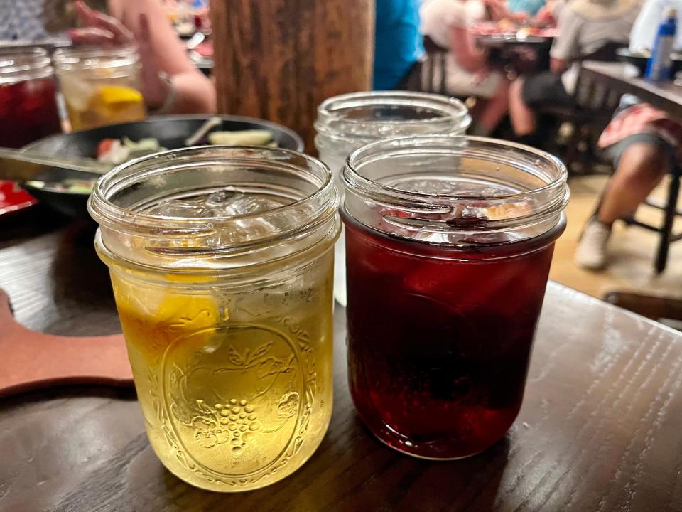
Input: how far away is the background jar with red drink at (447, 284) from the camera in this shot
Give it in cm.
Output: 35.5 centimeters
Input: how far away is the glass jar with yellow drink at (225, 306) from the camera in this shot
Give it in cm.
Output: 34.2 centimeters
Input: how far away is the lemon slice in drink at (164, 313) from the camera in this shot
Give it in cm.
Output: 34.2 centimeters
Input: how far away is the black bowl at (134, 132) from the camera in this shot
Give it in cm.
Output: 64.1 centimeters
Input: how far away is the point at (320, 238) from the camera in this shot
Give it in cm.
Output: 35.5 centimeters
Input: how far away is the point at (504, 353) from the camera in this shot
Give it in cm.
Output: 36.9 centimeters
